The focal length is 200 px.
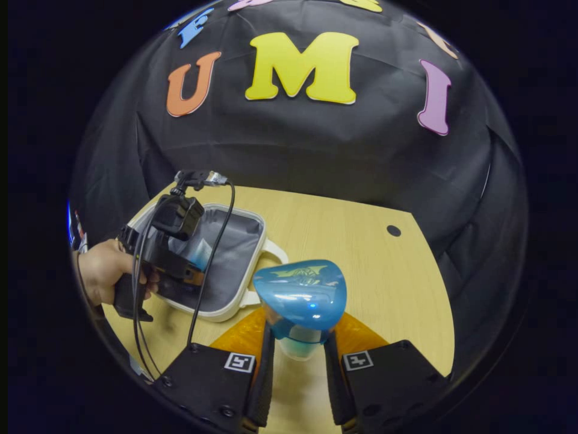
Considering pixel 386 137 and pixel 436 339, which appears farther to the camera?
pixel 386 137

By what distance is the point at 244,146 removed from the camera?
0.70 metres

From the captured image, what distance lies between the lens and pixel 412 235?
561 millimetres

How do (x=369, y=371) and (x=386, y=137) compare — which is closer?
(x=369, y=371)

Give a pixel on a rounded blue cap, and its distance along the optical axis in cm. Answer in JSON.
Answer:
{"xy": [302, 294], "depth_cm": 7.8}

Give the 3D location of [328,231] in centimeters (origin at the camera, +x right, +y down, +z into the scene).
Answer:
(11.6, 4.5, 56.9)

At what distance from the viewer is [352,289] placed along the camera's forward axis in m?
0.40

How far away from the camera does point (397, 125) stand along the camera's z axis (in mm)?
540

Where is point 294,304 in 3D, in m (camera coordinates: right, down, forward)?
(0.002, 0.041, 0.075)

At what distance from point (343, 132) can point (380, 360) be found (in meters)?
0.69

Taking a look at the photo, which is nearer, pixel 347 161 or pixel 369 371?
pixel 369 371

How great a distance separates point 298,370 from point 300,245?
0.35 m

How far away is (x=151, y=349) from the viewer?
216 millimetres

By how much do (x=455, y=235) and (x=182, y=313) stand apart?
1.18 meters

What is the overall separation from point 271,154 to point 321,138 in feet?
0.65

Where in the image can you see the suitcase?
(239, 264)

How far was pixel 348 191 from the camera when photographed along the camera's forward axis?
2.444 feet

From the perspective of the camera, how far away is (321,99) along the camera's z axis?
54.7 cm

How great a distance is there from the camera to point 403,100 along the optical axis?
47.5 centimetres
